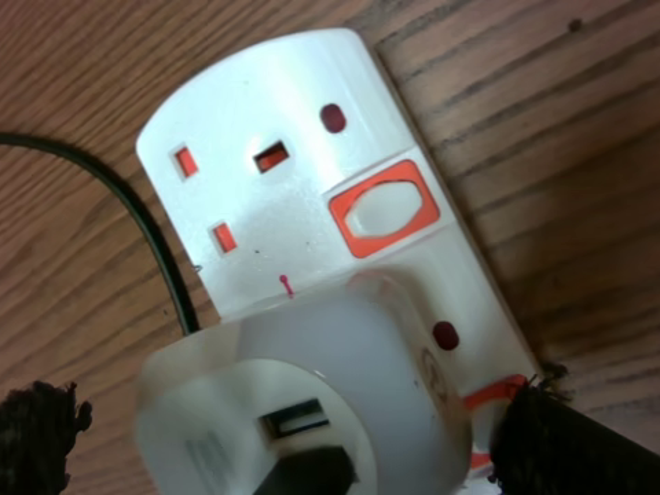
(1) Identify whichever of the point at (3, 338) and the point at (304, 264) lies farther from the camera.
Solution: the point at (3, 338)
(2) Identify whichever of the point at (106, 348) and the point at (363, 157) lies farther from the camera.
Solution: the point at (106, 348)
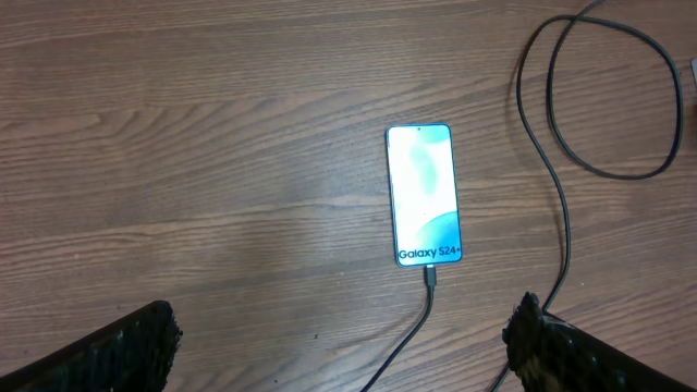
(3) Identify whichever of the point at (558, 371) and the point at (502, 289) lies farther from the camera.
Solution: the point at (502, 289)
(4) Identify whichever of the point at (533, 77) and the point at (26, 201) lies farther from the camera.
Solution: the point at (533, 77)
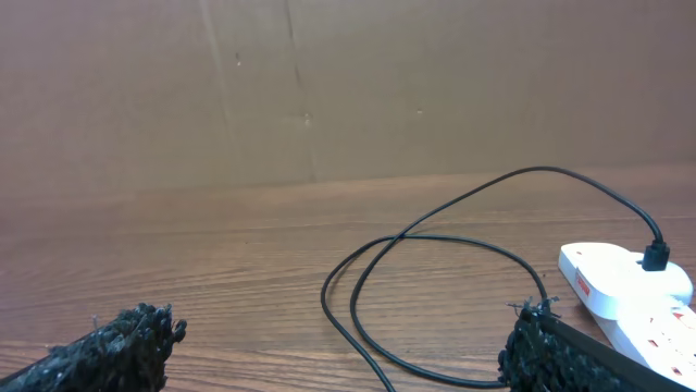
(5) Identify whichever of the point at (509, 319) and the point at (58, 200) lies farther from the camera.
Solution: the point at (58, 200)
